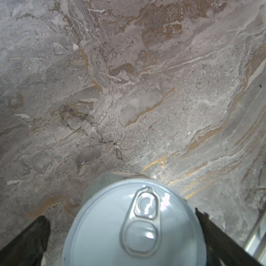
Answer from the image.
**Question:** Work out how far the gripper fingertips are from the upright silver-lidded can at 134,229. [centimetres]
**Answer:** 2.0 cm

